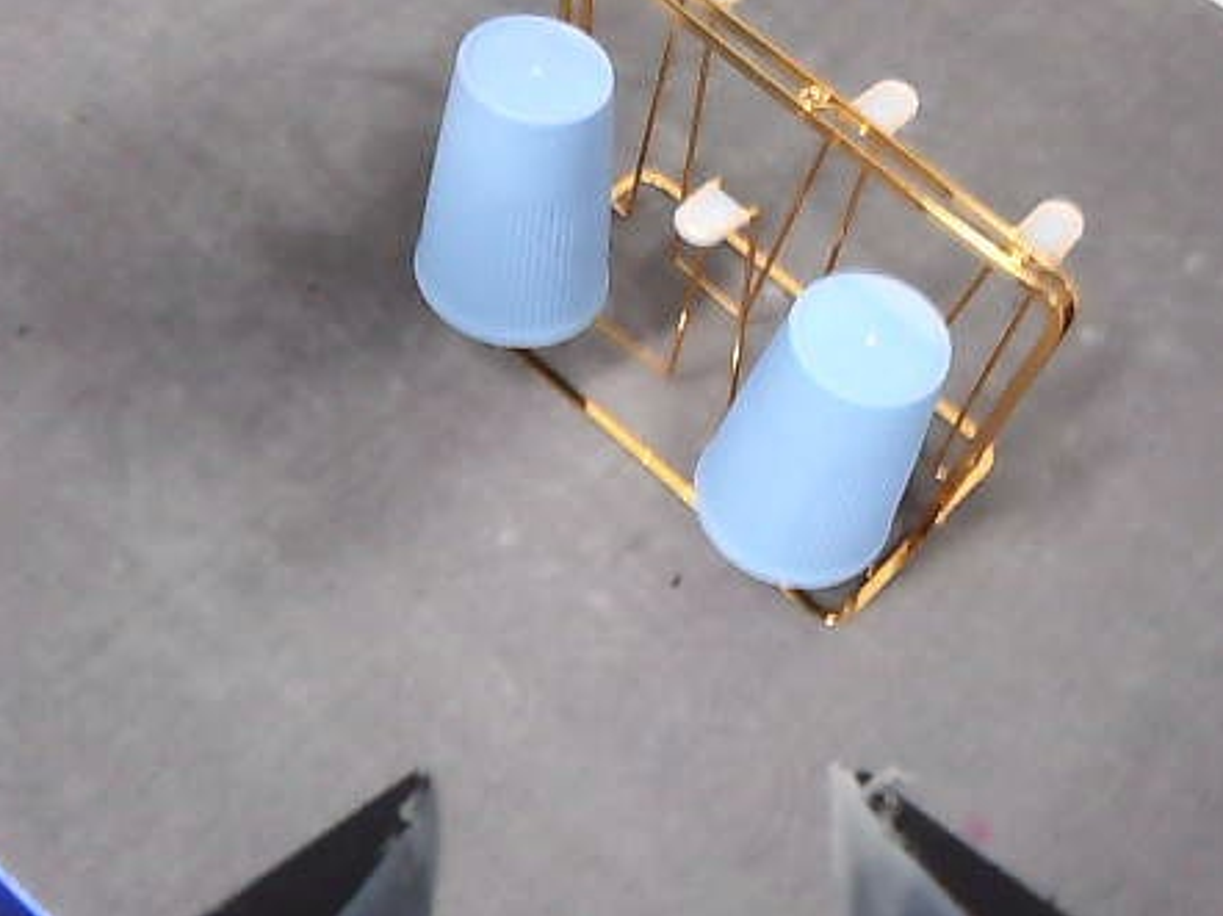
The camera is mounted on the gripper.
[request] Would you mind estimating how wide the blue cup at pixel column 513, row 242 is?
[reply] 6.7 centimetres
[request] Along whichever side is longest, how long is the blue cup at pixel column 513, row 242?
[reply] 12.3 centimetres
